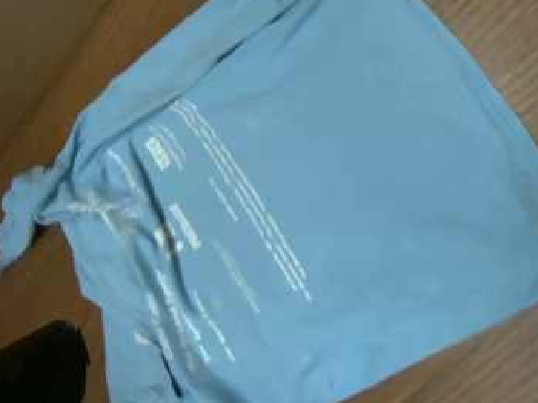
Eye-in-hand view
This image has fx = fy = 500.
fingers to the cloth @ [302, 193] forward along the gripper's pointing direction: 36.7cm
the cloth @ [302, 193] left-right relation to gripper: left
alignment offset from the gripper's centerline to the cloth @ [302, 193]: left 1.7cm, down 15.9cm
